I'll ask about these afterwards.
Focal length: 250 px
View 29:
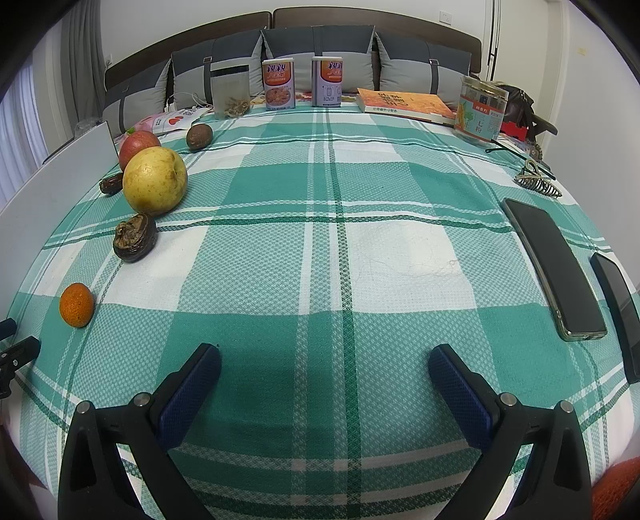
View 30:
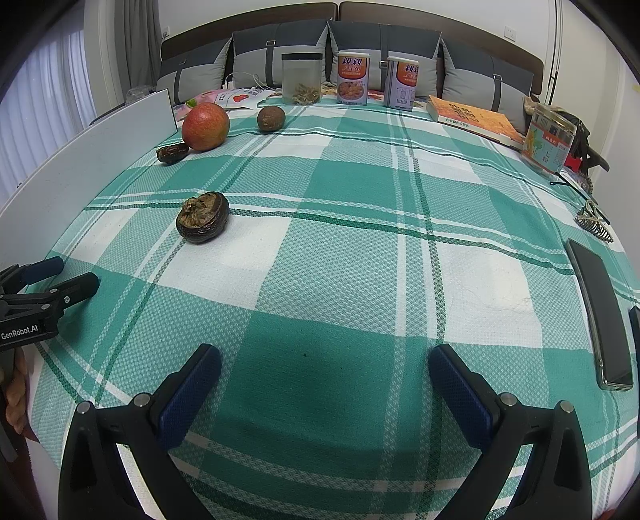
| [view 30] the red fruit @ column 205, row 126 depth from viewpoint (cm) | 23.3 |
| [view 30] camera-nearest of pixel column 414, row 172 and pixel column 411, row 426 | pixel column 411, row 426 |
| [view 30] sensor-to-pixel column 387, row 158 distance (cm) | 23.7 |
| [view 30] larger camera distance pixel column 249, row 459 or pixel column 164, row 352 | pixel column 164, row 352 |
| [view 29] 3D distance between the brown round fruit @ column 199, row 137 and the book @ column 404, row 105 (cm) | 39.0 |
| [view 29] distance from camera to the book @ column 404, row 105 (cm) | 39.4 |
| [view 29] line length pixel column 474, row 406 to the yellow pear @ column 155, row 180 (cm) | 23.7 |
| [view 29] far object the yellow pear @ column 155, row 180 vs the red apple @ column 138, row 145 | red apple |
